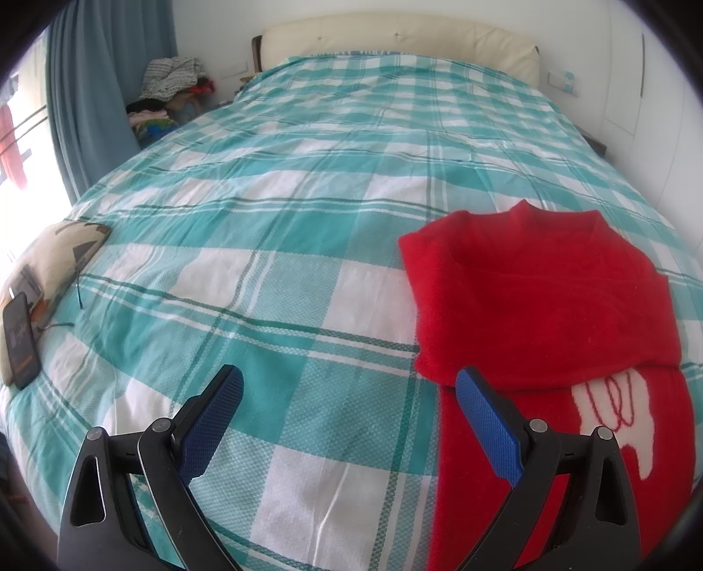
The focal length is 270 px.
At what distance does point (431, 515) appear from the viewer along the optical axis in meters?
0.116

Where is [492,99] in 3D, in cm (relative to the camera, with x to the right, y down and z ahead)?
(61.9, -82.7, 82.4)

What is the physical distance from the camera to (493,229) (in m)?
0.263

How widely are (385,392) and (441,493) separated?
0.080m

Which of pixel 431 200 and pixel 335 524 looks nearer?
pixel 335 524

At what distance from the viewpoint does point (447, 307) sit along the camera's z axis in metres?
0.190

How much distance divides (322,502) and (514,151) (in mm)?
664

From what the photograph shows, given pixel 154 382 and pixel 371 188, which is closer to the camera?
pixel 154 382

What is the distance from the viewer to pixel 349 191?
0.321 meters

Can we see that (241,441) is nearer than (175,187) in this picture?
Yes

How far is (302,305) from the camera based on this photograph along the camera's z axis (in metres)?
0.227

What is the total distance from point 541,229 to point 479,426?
0.932 ft

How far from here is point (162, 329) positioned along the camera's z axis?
214 millimetres

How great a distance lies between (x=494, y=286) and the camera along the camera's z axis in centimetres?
21.0

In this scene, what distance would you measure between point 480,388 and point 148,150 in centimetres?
110.2

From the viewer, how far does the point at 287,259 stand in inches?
10.14

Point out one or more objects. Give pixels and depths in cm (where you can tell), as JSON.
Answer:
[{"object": "dark phone", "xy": [20, 341]}, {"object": "small red sweater", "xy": [536, 303], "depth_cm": 20.0}, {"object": "blue curtain", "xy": [88, 88]}, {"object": "patterned cushion", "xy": [57, 259]}, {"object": "teal-and-white checked bedspread", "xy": [286, 272], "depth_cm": 24.8}]

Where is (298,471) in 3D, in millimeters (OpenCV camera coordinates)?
(-31, 110, 138)
